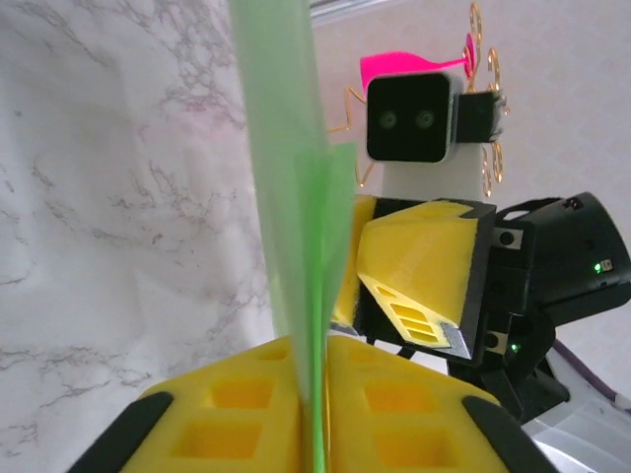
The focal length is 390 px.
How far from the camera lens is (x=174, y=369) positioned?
0.31 metres

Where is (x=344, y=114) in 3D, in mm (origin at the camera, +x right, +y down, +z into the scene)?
(57, -226, 725)

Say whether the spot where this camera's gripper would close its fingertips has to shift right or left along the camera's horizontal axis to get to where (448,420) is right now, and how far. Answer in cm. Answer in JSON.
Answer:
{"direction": "right", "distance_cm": 1.9}

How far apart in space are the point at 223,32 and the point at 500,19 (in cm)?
47.6

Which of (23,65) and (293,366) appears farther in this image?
(23,65)

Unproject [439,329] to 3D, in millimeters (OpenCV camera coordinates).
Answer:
(40, 30, 122)

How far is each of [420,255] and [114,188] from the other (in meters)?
0.24

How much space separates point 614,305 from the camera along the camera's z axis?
22.3 centimetres

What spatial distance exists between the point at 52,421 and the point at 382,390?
0.23 metres

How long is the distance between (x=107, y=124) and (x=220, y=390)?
0.27 metres

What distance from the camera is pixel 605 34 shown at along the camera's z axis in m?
0.60

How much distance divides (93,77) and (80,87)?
0.053 ft

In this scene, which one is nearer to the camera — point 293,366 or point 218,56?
point 293,366

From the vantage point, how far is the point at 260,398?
2.75 inches

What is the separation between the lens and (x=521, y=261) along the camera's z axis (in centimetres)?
16.9

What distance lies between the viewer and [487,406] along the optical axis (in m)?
0.06

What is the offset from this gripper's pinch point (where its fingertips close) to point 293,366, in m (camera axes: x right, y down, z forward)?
(-0.005, -0.005, -0.022)

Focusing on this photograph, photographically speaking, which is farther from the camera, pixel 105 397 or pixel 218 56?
pixel 218 56

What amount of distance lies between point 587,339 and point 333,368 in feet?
2.21

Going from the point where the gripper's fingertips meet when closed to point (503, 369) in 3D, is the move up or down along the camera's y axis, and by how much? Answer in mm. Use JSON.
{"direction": "down", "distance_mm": 53}

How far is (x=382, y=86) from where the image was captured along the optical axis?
0.19 meters

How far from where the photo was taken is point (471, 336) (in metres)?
0.13

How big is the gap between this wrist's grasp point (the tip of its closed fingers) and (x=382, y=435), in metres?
0.04

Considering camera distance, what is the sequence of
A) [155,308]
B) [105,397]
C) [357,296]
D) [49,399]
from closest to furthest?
[357,296]
[49,399]
[105,397]
[155,308]

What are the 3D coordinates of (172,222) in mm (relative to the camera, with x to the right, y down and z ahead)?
(-123, -11, 334)

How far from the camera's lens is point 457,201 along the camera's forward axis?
15.8 centimetres

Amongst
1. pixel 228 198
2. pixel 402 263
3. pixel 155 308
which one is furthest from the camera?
pixel 228 198
